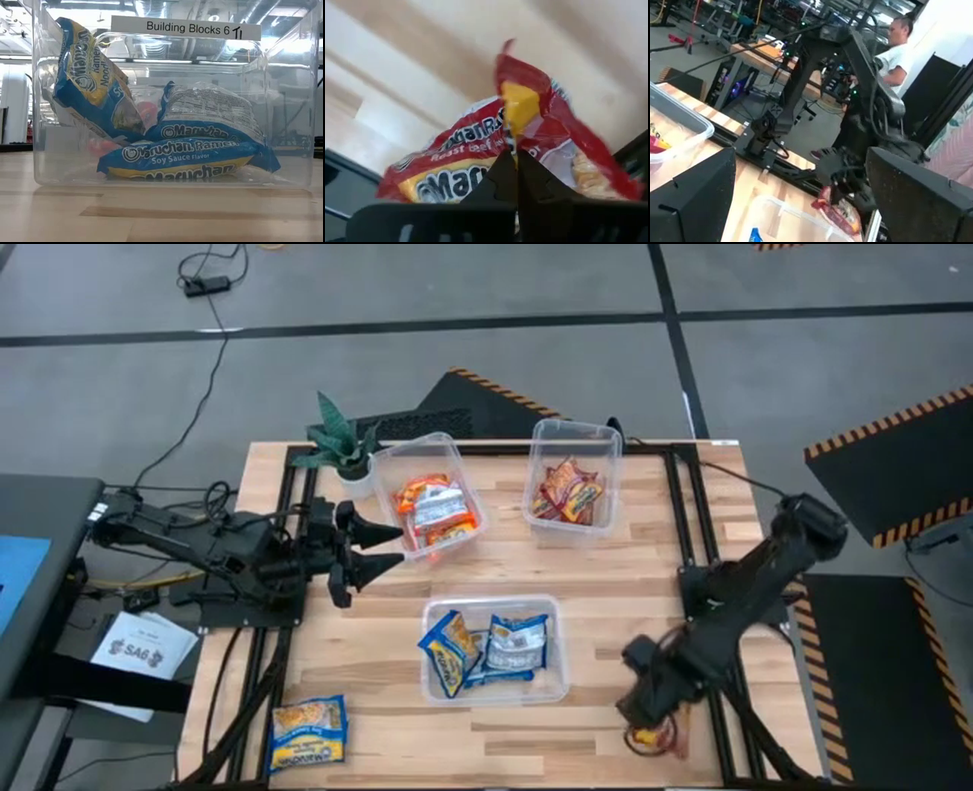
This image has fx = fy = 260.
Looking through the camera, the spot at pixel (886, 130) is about 1.7 feet away.
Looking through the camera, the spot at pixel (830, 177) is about 1.7 feet away.
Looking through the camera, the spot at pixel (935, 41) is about 15.9 feet away.
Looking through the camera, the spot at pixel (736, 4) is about 13.5 feet away.
